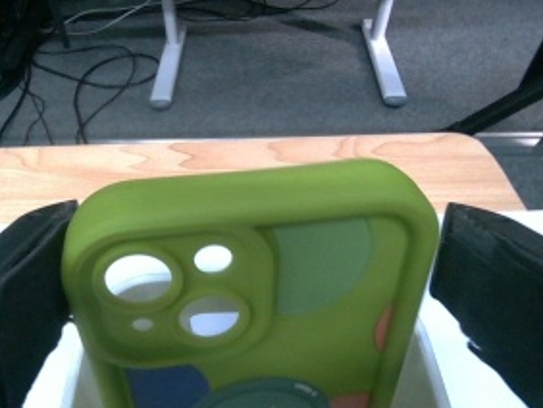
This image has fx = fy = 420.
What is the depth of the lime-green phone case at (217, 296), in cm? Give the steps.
Physical size ≈ 7.1 cm
Opposite edges: (66, 296), (420, 296)
Size in the image = 420 - 66 = 354 px
Distance from the camera = focal length * physical size / size in the image = 420 * 7.1 / 354 = 8.4 cm
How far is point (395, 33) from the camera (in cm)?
161.8
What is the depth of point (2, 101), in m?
1.466
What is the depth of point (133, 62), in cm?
157.6
